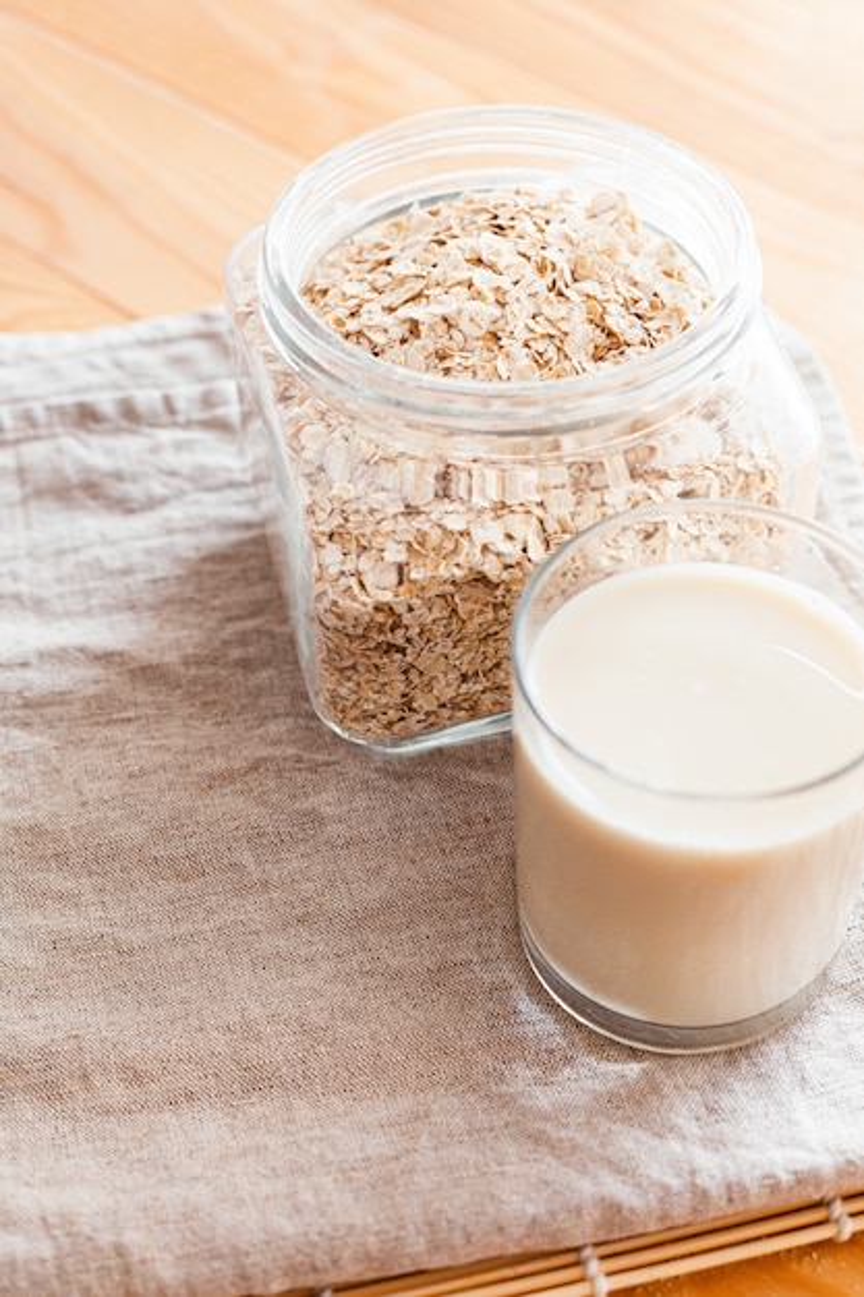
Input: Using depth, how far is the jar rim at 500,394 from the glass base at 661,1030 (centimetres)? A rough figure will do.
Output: 14 centimetres.
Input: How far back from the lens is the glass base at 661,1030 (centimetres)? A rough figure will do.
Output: 56 centimetres.
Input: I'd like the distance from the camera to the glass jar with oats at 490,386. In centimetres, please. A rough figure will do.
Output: 56 centimetres.
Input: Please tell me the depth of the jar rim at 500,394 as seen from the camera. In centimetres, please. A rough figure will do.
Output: 56 centimetres.
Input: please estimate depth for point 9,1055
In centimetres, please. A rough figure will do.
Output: 56 centimetres.
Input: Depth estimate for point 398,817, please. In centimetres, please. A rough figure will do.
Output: 60 centimetres.
